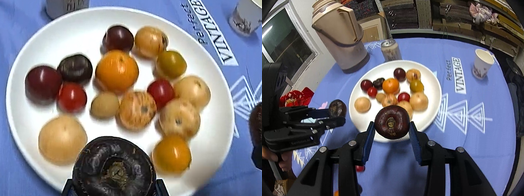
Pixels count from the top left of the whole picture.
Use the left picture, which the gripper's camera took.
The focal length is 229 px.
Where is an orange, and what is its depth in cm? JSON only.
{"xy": [117, 71], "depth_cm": 23.0}
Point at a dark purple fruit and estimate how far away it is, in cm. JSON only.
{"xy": [114, 176], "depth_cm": 10.8}
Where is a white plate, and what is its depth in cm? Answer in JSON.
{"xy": [26, 131], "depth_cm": 20.7}
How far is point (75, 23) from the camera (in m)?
0.269
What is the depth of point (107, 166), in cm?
10.8
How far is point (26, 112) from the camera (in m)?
0.222
